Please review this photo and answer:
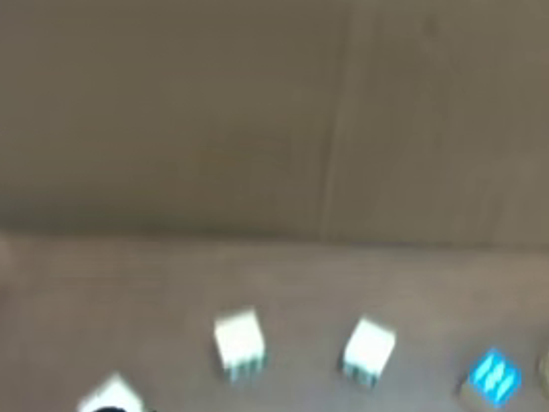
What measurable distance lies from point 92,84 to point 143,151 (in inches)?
2.53

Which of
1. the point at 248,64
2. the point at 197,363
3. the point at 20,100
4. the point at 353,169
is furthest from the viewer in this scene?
the point at 197,363

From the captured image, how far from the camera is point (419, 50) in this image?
1.180 feet

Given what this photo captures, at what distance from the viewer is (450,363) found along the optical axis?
48.3 cm

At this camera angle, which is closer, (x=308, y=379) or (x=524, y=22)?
(x=524, y=22)

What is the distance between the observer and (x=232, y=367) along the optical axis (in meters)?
0.46

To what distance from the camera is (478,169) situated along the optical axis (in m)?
0.45

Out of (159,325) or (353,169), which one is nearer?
(353,169)

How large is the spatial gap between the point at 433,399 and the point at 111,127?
0.29 m

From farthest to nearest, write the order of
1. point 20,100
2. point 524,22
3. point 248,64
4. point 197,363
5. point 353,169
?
1. point 197,363
2. point 353,169
3. point 20,100
4. point 248,64
5. point 524,22

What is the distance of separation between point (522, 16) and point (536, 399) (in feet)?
0.96

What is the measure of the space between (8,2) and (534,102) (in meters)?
0.30

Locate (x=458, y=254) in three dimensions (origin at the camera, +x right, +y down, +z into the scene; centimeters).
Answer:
(15.9, 4.2, 53.8)

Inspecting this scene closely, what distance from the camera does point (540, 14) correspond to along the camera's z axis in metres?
0.33

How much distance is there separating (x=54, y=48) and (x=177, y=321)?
21.5 cm

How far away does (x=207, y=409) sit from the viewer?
0.47 meters

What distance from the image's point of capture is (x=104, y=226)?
544 mm

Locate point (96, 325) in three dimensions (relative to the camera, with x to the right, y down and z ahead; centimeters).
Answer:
(-12.5, 8.8, 50.5)

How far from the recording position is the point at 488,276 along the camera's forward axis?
0.53 meters

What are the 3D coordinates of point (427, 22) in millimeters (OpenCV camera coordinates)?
(83, -100, 343)

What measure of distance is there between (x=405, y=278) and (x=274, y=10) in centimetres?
26.4

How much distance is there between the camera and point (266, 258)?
0.54m

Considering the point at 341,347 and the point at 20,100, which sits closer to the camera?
the point at 20,100
